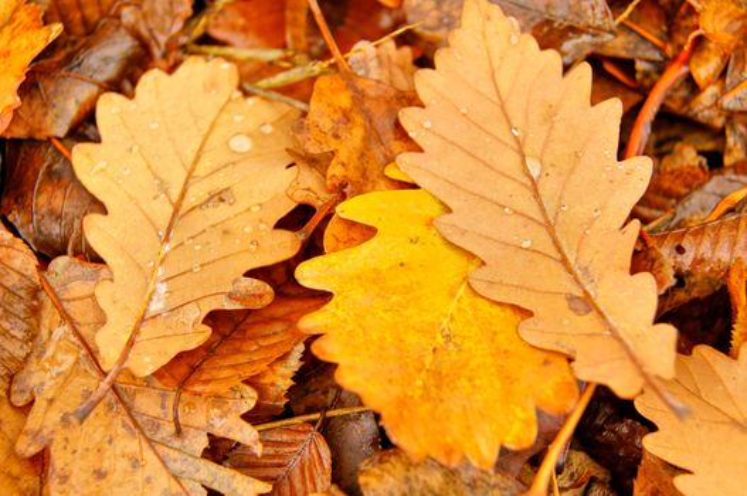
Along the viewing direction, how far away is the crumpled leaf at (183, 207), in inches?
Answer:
approx. 12.0 inches
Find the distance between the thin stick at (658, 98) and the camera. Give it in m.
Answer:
approx. 0.342 meters
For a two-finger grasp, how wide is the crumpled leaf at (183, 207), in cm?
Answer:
approx. 5.6 centimeters
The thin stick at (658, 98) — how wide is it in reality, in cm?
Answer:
approx. 0.4 centimeters
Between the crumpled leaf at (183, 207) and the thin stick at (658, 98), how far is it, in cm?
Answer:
approx. 13.4 centimeters
